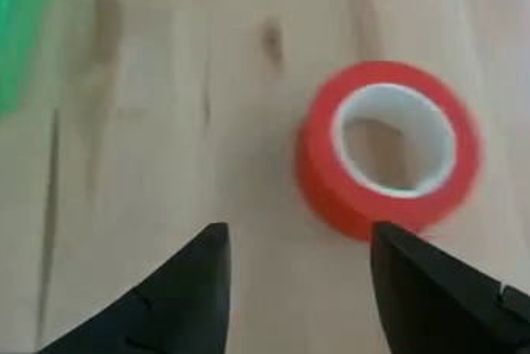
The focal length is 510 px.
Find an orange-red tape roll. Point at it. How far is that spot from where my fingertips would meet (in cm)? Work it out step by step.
Where the fingertips would meet: pixel (313, 254), depth ≈ 10.9 cm
Orange-red tape roll: pixel (385, 91), depth ≈ 18.3 cm
Ahead = object depth - fingertip depth = 18.3 - 10.9 = 7.4 cm
Right of the fingertips ≈ 3.3 cm
Down from the fingertips ≈ -4.6 cm
Straight-line distance = sqrt(ahead^2 + right^2 + down^2) = sqrt(7.4^2 + 3.3^2 + (-4.6)^2) = 9.3 cm
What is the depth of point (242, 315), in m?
0.167
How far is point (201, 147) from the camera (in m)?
0.188
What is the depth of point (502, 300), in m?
0.070
